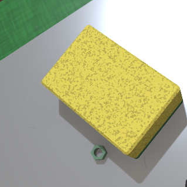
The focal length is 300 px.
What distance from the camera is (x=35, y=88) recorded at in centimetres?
33.5

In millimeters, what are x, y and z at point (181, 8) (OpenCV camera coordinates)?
(88, -86, 304)

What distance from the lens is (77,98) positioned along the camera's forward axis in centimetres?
27.1

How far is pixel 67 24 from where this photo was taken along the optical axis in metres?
0.346

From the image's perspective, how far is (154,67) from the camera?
0.969ft

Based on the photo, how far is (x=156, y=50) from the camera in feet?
0.984

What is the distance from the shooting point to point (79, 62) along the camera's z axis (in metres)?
0.281

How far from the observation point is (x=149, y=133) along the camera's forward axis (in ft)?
0.821

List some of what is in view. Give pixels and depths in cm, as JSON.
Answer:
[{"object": "sponge", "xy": [113, 91], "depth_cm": 26.1}, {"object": "nut", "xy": [94, 152], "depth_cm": 28.6}]

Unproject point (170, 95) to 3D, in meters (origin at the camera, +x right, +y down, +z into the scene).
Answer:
(0.062, 0.001, 0.243)

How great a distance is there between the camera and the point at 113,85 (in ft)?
0.861
